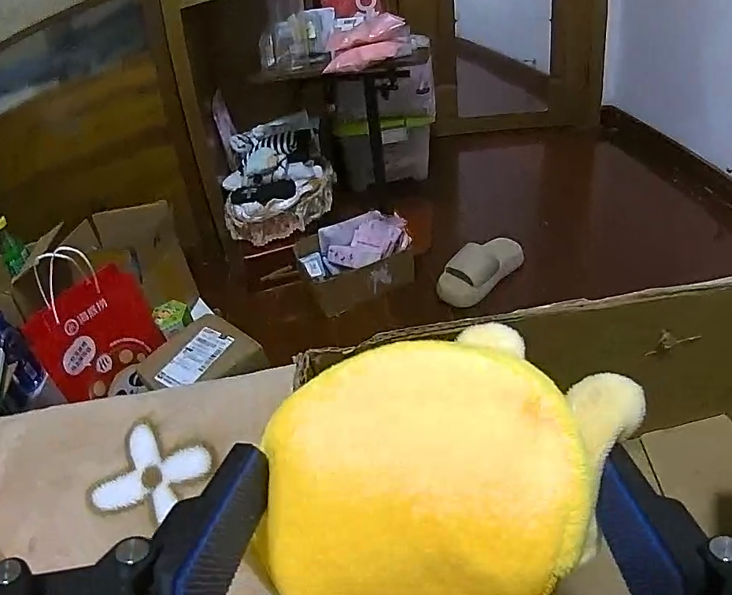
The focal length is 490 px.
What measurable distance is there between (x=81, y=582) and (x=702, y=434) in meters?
0.306

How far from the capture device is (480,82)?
1747 mm

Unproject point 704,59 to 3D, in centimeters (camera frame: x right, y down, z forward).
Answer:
(108.7, -82.4, 118.4)

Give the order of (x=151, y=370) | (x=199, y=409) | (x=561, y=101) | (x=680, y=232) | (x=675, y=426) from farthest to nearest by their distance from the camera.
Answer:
(x=561, y=101) > (x=680, y=232) > (x=151, y=370) > (x=199, y=409) > (x=675, y=426)

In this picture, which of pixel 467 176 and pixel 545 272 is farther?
pixel 467 176

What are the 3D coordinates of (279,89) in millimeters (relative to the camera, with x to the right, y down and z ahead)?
(-254, -582, 1266)

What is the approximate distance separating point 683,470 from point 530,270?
0.955 m

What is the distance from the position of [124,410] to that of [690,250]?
1.385 meters

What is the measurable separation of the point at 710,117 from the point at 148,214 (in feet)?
5.568

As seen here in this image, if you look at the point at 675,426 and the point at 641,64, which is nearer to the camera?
the point at 675,426

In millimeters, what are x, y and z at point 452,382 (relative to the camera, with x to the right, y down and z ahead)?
(19, 18, 104)

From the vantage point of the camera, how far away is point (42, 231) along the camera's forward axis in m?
1.173

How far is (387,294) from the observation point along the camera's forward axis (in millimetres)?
1082

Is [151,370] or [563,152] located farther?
[563,152]

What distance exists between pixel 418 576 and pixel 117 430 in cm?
29.9

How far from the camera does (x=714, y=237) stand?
3.883 ft

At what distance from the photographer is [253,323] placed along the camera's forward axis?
1.068 m

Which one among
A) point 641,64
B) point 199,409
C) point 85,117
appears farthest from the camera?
point 641,64

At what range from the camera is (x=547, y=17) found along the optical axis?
158.5cm

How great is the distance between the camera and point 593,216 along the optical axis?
131.3 centimetres

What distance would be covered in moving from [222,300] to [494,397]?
1.115 metres

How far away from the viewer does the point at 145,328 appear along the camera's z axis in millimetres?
838

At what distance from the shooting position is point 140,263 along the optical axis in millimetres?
935
